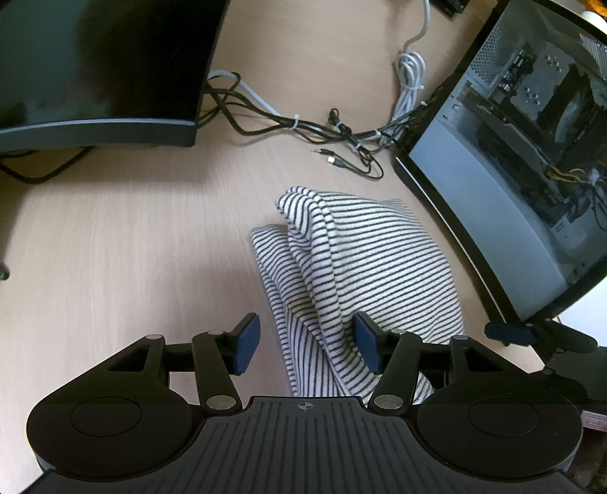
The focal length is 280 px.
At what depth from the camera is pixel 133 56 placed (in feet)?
0.348

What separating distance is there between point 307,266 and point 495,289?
12.37 inches

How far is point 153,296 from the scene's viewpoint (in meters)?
0.184

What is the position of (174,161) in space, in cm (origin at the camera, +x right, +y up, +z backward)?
(-14.0, 9.7, -27.7)

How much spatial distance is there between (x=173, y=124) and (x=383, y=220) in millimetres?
149

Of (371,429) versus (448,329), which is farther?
(448,329)

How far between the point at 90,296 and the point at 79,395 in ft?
0.479

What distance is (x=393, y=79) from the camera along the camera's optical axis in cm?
40.2

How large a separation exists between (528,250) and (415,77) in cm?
31.3

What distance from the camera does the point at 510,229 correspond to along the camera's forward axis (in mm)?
302

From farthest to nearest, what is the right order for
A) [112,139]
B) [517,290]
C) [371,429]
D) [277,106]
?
[277,106] > [517,290] > [112,139] > [371,429]

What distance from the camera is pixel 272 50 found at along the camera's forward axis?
310mm

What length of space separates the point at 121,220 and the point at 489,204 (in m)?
0.432

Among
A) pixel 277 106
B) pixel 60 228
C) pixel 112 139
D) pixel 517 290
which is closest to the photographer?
pixel 112 139

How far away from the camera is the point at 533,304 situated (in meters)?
0.268

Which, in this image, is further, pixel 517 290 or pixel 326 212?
pixel 517 290

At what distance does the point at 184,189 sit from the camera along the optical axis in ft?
0.847

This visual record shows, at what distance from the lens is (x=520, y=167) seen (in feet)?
0.942

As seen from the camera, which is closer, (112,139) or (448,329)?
(112,139)

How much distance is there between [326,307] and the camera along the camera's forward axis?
13.8 centimetres

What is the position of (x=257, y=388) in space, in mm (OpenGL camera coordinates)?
(-31, -93, -175)

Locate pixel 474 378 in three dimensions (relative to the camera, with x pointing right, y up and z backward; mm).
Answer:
(47, -35, -61)

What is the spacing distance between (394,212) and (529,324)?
17.6cm
